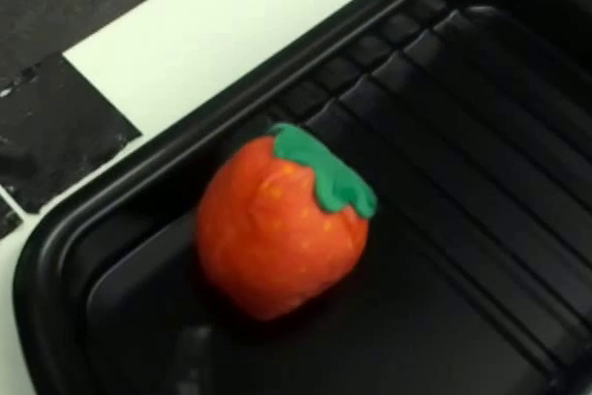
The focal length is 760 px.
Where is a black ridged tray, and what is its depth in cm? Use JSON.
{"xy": [512, 183], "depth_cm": 26.9}
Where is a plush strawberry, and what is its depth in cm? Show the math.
Location: (280, 231)
Endpoints: (221, 293), (338, 157)
Span in pixels = √((338 - 221)² + (293 - 157)²) = 179 px
Physical span ≈ 5.3 cm
Depth = focal length · physical span / span in pixels = 760 · 5.3 / 179 = 22.5 cm
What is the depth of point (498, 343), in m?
0.244
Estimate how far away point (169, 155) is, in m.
0.237
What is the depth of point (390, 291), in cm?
25.0
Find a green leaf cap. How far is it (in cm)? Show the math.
Location: (330, 173)
Endpoints: (273, 124), (368, 219)
Span in pixels = √((368 - 273)² + (219 - 124)²) = 134 px
Physical span ≈ 3.9 cm
Depth = focal length · physical span / span in pixels = 760 · 3.9 / 134 = 22.1 cm
